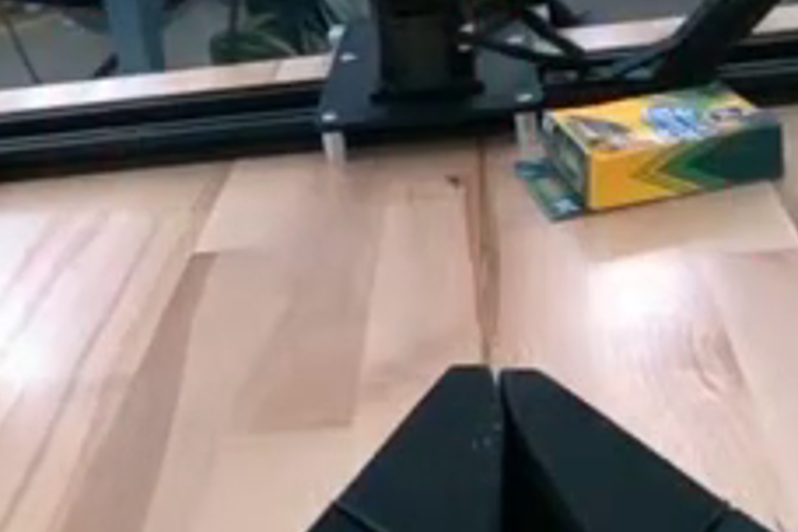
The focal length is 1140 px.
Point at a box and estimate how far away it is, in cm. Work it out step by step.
Position in the image: (680, 145)
Endpoints: (551, 165), (779, 127)
Span in the image = sqrt((779 - 551)^2 + (165 - 127)^2) = 231 px
Physical span ≈ 10.8 cm
Distance = focal length * physical span / span in the image = 1140 * 10.8 / 231 = 53.3 cm
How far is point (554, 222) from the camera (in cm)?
53.0
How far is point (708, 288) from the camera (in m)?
0.46
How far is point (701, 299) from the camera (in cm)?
45.2
